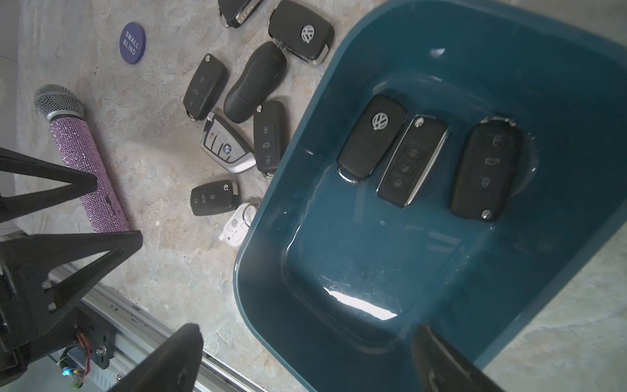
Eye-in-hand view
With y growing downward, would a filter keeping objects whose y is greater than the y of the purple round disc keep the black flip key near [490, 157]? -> yes
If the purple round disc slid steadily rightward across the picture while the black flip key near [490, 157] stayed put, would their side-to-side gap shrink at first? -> yes
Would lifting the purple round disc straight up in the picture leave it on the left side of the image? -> yes
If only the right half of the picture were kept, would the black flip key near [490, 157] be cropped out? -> no
